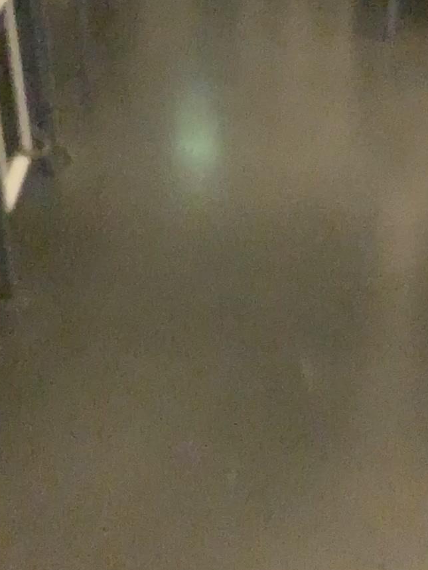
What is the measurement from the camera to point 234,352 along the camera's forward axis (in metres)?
2.47

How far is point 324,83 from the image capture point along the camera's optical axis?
3.99 meters

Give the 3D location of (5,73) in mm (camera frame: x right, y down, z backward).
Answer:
(-564, -573, -2915)

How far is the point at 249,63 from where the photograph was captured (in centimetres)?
421

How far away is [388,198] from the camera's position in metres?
3.12

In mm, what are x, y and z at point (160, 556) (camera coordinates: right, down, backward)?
(-94, 474, -1896)

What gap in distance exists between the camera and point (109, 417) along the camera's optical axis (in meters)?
2.26

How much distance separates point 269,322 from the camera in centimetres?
257

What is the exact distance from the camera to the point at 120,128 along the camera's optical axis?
12.0 feet

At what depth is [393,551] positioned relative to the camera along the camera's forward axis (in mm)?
1897

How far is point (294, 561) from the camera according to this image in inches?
73.9

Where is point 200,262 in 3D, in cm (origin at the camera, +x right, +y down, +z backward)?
(-4, -6, -283)
